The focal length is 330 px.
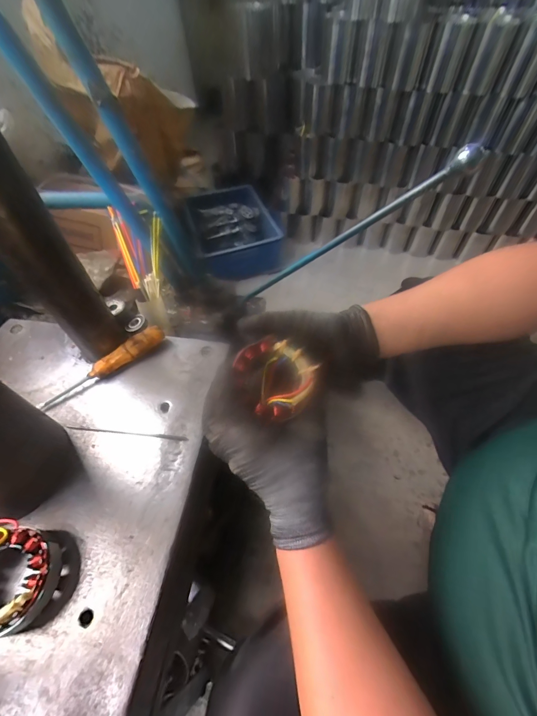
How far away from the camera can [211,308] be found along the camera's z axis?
2.096 feet

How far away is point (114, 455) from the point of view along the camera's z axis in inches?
15.99

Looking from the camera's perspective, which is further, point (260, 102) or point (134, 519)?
point (260, 102)

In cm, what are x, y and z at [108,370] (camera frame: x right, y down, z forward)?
(-22.6, 1.8, 46.1)

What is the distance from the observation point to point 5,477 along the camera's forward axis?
337 mm

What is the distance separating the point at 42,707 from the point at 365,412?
2.506 feet

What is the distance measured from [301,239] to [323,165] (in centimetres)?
29.8

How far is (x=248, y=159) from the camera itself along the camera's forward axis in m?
1.241

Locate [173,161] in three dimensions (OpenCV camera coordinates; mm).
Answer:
(-313, -648, 1077)

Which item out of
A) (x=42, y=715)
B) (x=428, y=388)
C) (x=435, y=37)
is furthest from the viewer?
(x=435, y=37)

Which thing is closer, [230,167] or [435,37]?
[435,37]

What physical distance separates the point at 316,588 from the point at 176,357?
0.340 meters

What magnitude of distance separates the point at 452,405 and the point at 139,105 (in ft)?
3.227

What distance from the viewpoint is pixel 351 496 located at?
766 millimetres

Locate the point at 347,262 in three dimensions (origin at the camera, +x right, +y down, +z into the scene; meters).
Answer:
(0.319, -0.385, 1.323)

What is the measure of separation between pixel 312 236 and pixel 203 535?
1.119 metres

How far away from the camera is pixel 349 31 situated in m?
0.821

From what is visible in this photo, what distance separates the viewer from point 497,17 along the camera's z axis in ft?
2.692

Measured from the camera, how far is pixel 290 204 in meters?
1.235

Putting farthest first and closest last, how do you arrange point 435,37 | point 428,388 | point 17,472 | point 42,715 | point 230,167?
point 230,167
point 435,37
point 428,388
point 17,472
point 42,715

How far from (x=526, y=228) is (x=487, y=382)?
0.978 meters

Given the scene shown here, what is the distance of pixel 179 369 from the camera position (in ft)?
1.568

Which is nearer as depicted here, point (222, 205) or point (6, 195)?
point (6, 195)
